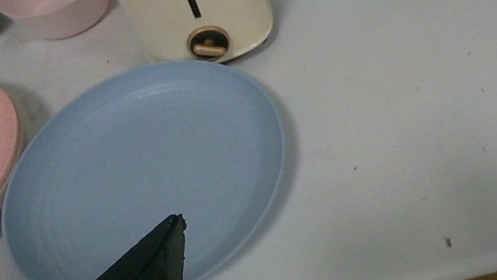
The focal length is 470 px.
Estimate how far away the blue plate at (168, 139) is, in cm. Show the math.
Physical size ≈ 21.5 cm
Opposite edges: (7, 192), (283, 164)
Size in the image = √((283 − 7)² + (192 − 164)²) = 277 px
Depth = focal length × physical size ÷ size in the image = 470 × 21.5 ÷ 277 = 36.5 cm
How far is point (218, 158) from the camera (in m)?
0.379
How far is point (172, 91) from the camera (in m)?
0.424
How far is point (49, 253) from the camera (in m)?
0.337
